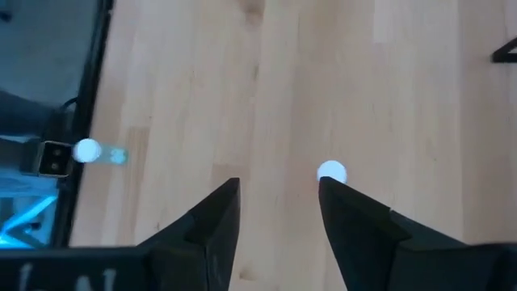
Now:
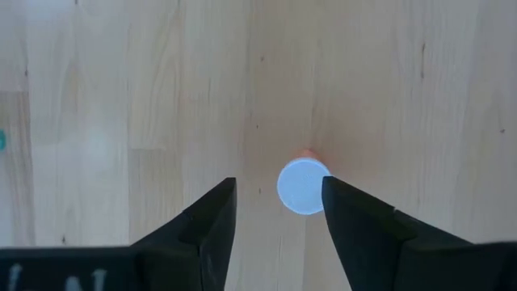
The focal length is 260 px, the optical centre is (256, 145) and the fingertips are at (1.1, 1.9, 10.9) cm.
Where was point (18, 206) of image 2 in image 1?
[128, 202]
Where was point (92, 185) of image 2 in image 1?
[184, 188]
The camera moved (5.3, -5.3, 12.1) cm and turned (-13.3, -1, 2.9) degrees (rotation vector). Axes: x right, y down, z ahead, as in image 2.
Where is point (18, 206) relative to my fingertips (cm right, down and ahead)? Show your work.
In image 1: (128, 202)
Lens distortion: small
Corrected for the turn = (128, 202) rotated by (13.3, 1, -2.9) degrees = (138, 147)
Parallax in x = 138 - 18 = 120 px
Pixels from centre = 138 - 256 = -118 px
Depth = (focal length × move right - pixels from centre × move ahead) / parallax = (260 × 5.3 - (-118) × 12.1) / 120 = (1378 - (-1427.8)) / 120 = 2805.8 / 120 = 23.4 cm
Right of the camera ≈ -21.7 cm
Down from the camera ≈ 5.6 cm
Offset = (right, down, depth) - fingertips = (-21.7, 5.6, 23.4) - (1.1, 1.9, 10.9) = (-22.8, 3.7, 12.5) cm
Between the fingers? no
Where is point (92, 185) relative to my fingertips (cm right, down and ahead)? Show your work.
In image 1: (184, 188)
Lens distortion: small
Corrected for the turn = (184, 188) rotated by (13.3, 1, -2.9) degrees = (190, 131)
Parallax in x = 190 - 92 = 98 px
Pixels from centre = 190 - 256 = -66 px
Depth = (focal length × move right - pixels from centre × move ahead) / parallax = (260 × 5.3 - (-66) × 12.1) / 98 = (1378 - (-798.6)) / 98 = 2176.6 / 98 = 22.2 cm
Right of the camera ≈ -14.2 cm
Down from the camera ≈ 3.5 cm
Offset = (right, down, depth) - fingertips = (-14.2, 3.5, 22.2) - (1.1, 1.9, 10.9) = (-15.3, 1.6, 11.3) cm
Between the fingers? no
